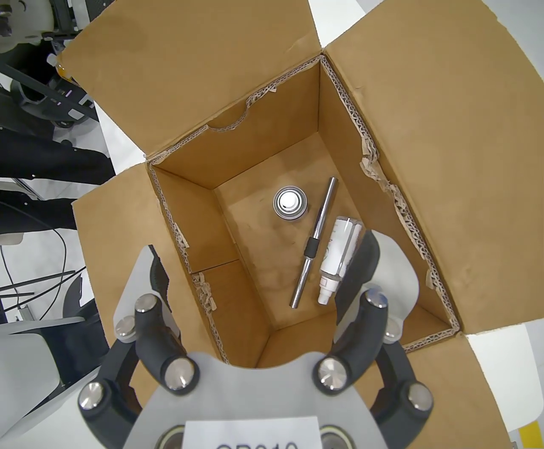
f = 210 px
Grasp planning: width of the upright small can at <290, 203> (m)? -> 0.044 m
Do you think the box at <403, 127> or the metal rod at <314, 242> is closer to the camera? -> the box
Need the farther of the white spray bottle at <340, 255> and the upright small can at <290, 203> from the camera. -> the white spray bottle
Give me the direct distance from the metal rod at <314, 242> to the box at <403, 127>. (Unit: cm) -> 20.6 cm
